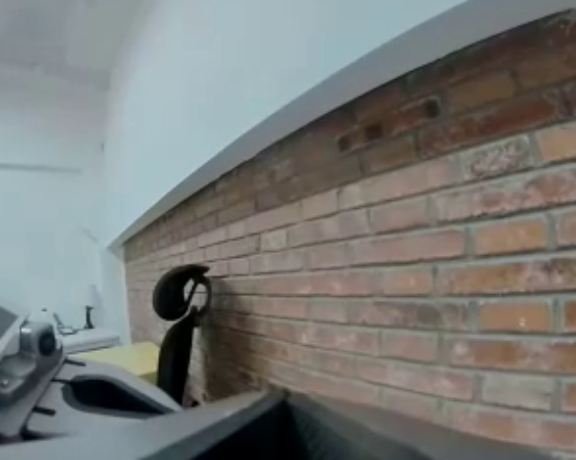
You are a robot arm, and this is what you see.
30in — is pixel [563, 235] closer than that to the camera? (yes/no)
yes
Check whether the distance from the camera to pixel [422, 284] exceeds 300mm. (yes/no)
yes
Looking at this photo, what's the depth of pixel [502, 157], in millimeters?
362mm
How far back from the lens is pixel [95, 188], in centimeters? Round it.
219cm
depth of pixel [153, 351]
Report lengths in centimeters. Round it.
139cm
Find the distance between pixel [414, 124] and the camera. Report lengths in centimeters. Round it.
47cm
